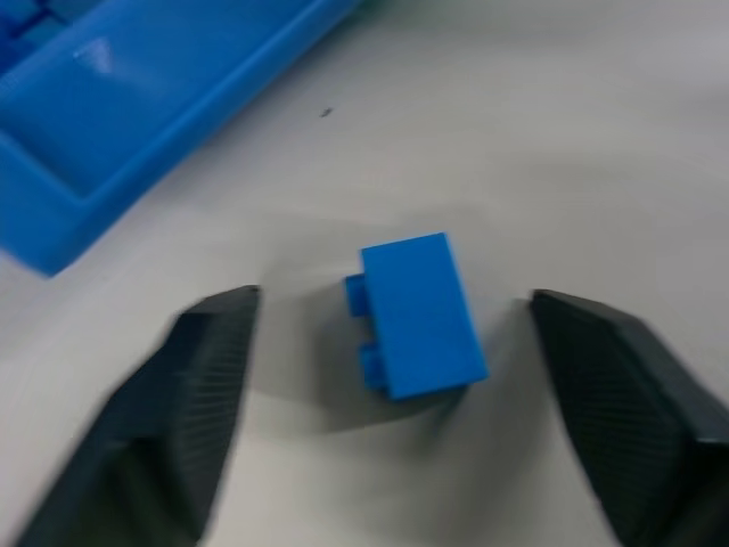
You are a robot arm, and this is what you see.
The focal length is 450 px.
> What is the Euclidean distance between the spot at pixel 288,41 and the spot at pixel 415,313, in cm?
6.6 centimeters
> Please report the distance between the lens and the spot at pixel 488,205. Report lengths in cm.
11.3 centimeters
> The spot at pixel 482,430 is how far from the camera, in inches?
3.7 inches
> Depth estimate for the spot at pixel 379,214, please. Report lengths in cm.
11.5 centimeters
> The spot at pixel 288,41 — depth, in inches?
3.9 inches
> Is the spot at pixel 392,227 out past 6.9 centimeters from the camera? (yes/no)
yes
